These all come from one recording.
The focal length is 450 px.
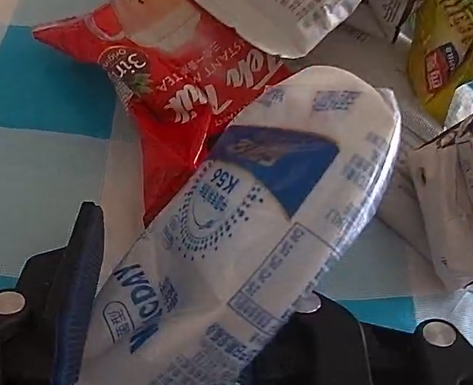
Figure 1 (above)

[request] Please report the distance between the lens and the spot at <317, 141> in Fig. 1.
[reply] Estimated at 7 centimetres.
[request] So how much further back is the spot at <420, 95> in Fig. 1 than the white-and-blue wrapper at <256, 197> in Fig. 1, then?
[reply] Approximately 11 centimetres.
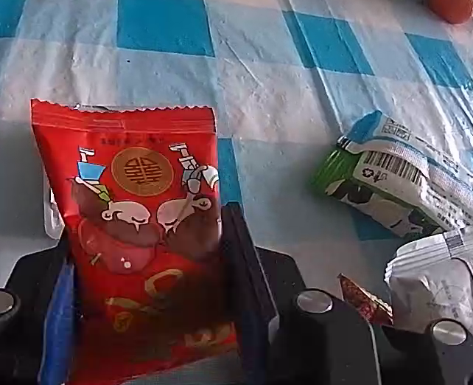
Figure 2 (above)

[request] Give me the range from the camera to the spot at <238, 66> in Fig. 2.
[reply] About 25 centimetres.
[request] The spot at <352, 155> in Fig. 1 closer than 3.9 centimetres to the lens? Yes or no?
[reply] No
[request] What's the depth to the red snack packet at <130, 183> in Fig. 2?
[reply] That's 11 centimetres.
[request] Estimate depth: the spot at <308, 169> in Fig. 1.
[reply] About 7 centimetres from the camera.
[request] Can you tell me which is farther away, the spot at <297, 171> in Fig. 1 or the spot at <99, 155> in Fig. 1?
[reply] The spot at <99, 155> in Fig. 1, I'd say.
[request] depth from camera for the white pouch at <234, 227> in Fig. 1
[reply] Looks like 7 centimetres.
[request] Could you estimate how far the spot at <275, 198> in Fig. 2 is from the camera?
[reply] Estimated at 21 centimetres.
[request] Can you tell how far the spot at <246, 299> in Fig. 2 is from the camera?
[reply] About 9 centimetres.
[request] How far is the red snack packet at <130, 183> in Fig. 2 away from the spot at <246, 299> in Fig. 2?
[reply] I get 4 centimetres.
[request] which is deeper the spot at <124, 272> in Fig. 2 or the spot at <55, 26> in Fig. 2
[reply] The spot at <55, 26> in Fig. 2 is more distant.
